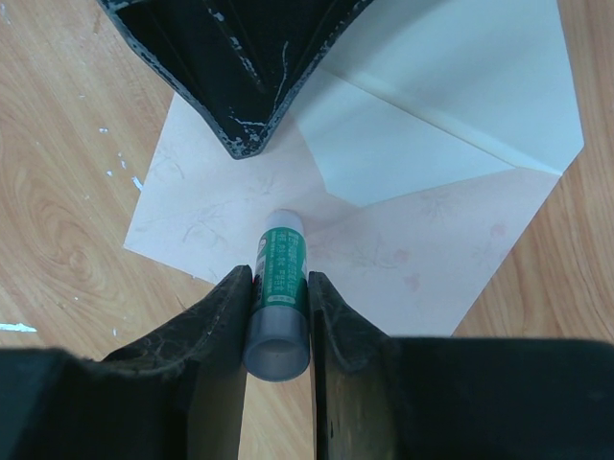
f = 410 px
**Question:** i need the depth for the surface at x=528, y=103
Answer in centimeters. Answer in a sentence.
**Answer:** Relative to the camera, the surface at x=528, y=103 sits at a depth of 16.8 cm.

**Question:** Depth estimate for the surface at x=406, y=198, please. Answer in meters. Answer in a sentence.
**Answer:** From where the picture was taken, the surface at x=406, y=198 is about 0.181 m away.

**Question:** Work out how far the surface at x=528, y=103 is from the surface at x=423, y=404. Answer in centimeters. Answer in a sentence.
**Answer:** The distance of the surface at x=528, y=103 from the surface at x=423, y=404 is about 17.1 cm.

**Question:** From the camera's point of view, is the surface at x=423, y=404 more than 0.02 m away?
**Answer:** Yes

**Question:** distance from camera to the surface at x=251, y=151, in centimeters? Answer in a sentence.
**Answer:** The surface at x=251, y=151 appears at a camera distance of 16.0 cm.

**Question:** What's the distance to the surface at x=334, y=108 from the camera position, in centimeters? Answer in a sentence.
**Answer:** Relative to the camera, the surface at x=334, y=108 sits at a depth of 16.6 cm.

